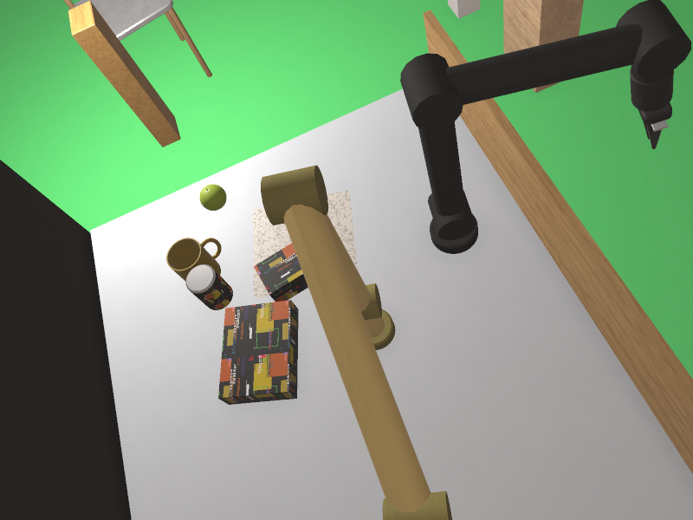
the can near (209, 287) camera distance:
1.33 m
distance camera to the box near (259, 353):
1.28 m
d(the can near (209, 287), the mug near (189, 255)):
0.17 m
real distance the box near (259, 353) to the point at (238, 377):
0.07 m
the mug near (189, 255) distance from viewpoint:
1.46 m
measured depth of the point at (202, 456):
1.26 m
